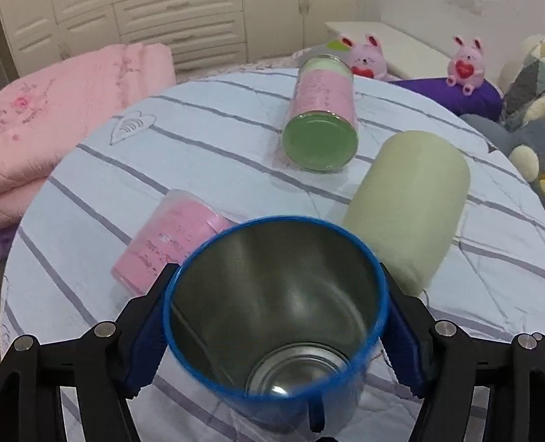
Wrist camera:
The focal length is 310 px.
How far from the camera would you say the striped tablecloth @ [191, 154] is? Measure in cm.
The camera is 29.5 centimetres from the striped tablecloth @ [191, 154].

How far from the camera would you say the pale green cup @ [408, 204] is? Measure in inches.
6.2 inches from the camera.

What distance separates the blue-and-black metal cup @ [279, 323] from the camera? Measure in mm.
It's about 126 millimetres away.

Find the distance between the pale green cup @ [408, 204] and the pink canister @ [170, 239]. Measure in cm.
13.4 centimetres or so.

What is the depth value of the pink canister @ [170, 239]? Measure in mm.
That's 163 millimetres.

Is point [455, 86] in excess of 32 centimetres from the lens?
Yep.

